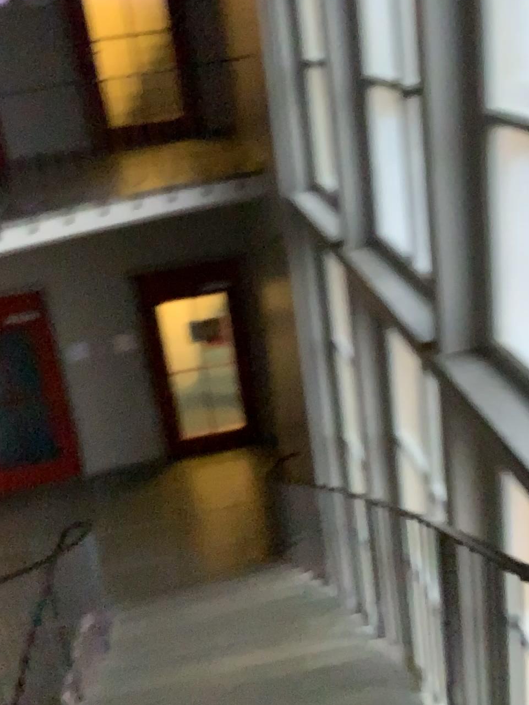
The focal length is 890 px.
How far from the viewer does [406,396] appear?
375cm

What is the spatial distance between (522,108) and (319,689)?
264 cm

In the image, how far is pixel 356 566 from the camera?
4.91 m

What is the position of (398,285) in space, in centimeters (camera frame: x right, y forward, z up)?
(59, 392, 30)

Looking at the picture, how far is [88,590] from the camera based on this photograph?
4835 mm

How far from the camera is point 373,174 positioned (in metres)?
4.73

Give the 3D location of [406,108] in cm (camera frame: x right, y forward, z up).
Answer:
(70, 434, 121)

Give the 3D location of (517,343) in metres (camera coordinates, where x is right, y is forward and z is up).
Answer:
(0.90, 3.11, 0.03)

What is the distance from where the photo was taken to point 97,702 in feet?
14.6

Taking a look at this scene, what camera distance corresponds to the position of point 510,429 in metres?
2.77

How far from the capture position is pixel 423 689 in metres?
3.40

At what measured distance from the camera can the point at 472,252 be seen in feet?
10.3

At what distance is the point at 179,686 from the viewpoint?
446 cm
